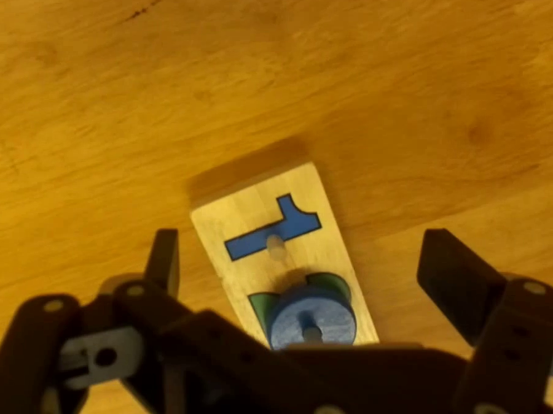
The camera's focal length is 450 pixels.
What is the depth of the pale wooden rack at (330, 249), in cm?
19.1
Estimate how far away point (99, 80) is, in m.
0.175
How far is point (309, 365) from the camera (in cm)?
8.6
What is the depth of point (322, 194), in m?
0.182
